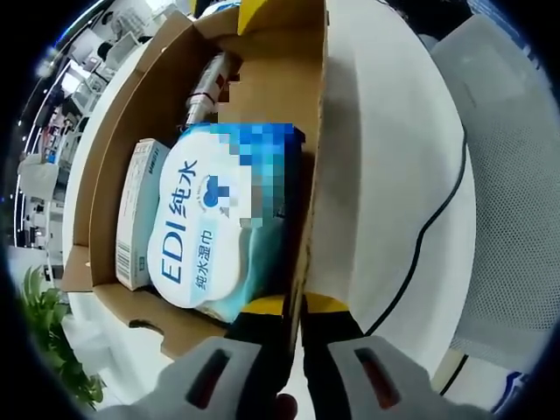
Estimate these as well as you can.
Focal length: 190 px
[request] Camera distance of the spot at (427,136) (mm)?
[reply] 134 millimeters.
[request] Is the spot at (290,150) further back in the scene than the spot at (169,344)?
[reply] Yes.
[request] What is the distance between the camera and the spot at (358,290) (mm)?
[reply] 130 millimeters.
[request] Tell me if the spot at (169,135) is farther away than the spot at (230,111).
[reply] No.
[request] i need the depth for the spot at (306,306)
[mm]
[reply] 85 millimeters.
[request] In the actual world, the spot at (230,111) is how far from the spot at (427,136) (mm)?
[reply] 202 millimeters.
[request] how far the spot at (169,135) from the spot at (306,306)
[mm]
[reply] 184 millimeters.
